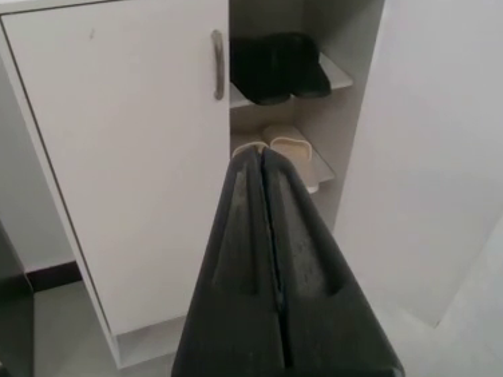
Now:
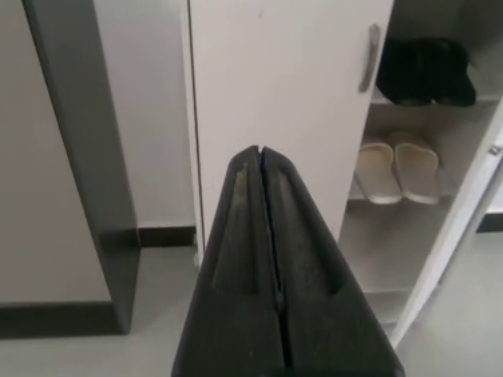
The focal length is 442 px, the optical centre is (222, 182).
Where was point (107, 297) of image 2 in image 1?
out of view
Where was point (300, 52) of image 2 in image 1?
[144, 69]
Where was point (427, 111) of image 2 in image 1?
[293, 103]
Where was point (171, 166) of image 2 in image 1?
[48, 200]
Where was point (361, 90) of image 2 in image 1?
[217, 97]
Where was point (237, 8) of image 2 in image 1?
[62, 31]
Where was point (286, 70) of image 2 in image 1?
[134, 88]
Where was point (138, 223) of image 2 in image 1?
[24, 268]
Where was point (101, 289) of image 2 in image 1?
out of view
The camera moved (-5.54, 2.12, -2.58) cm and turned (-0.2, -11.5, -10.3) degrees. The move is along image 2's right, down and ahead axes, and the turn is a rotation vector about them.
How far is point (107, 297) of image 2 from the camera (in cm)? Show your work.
Match in image 1: out of view, so can't triangulate
Estimated depth ≈ 82.1 cm
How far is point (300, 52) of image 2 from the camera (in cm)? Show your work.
Match in image 1: (144, 69)
Lens distortion: small
Corrected for the turn = (144, 69) rotated by (0.2, 11.5, 10.3) degrees = (254, 64)
Shift in x = 254 - 300 = -46 px
Pixels from centre = 254 - 222 = 32 px
Depth = (focal length × move right - pixels from centre × move ahead) / shift = (442 × (-5.54) - 32 × (-2.58)) / (-46) = (-2448.68 - (-82.56)) / (-46) = -2366.12 / (-46) = 51.4 cm
